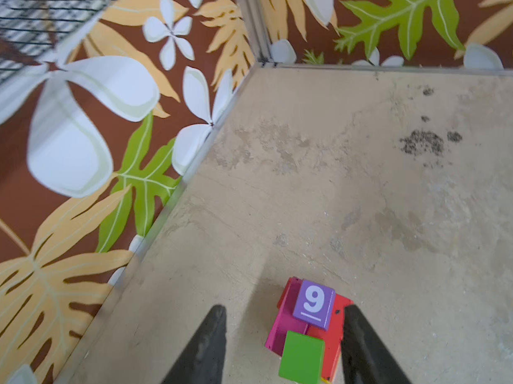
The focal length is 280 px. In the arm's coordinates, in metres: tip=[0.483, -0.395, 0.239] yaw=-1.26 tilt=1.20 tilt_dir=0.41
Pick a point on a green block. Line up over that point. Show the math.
Green block: at (303, 351)
Going straight down, the gripper lands at: (333, 382)
Error right in the picture ≈ -0.019 m
Error up in the picture ≈ 0.018 m
Picture right, in the arm's axes = (cos(yaw), sin(yaw)) = (cos(-1.26), sin(-1.26)) = (0.306, -0.952)
Picture up, in the arm's axes = (-sin(yaw), cos(yaw)) = (0.952, 0.306)
Move = error right × picture right + error up × picture up = -0.019 × (0.306, -0.952) + 0.018 × (0.952, 0.306) = (0.011, 0.024) m
Target = tip + move = (0.483, -0.395) + (0.011, 0.024) = (0.494, -0.371) m
Distance to move = √(0.011² + 0.024²) = 0.026 m
Lined up already (within 0.02 m)? 0.026 ≥ 0.02, so no
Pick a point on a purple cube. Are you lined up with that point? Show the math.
Purple cube: at (317, 297)
Going straight down, the gripper lands at: (333, 382)
Error right in the picture ≈ -0.005 m
Error up in the picture ≈ 0.053 m
Picture right, in the arm's axes = (cos(yaw), sin(yaw)) = (cos(-1.26), sin(-1.26)) = (0.306, -0.952)
Picture up, in the arm's axes = (-sin(yaw), cos(yaw)) = (0.952, 0.306)
Move = error right × picture right + error up × picture up = -0.005 × (0.306, -0.952) + 0.053 × (0.952, 0.306) = (0.049, 0.021) m
Target = tip + move = (0.483, -0.395) + (0.049, 0.021) = (0.532, -0.374) m
Distance to move = √(0.049² + 0.021²) = 0.053 m
Lined up (within 0.02 m)? 0.053 ≥ 0.02, so no
